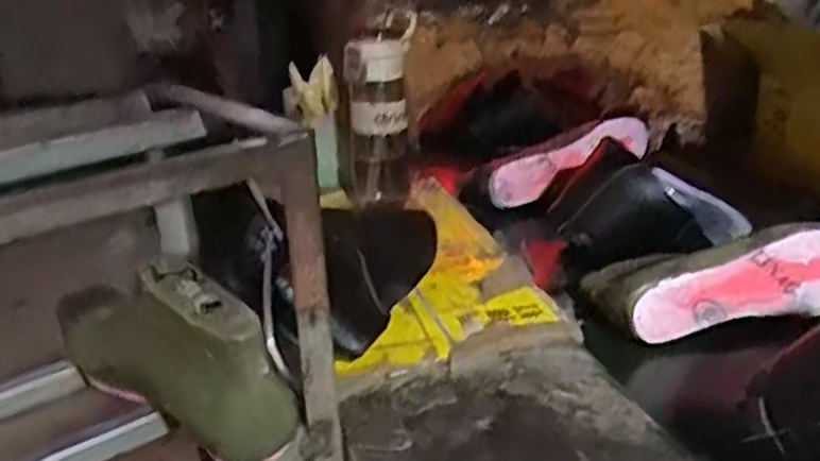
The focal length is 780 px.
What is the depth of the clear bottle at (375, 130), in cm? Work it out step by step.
Endpoints: (369, 36), (377, 201)
True span: about 20.7 cm
Span in the image = sqrt((377 - 369)^2 + (201 - 36)^2) = 165 px
Distance = focal length * true span / span in the image = 780 * 20.7 / 165 = 97.9 cm
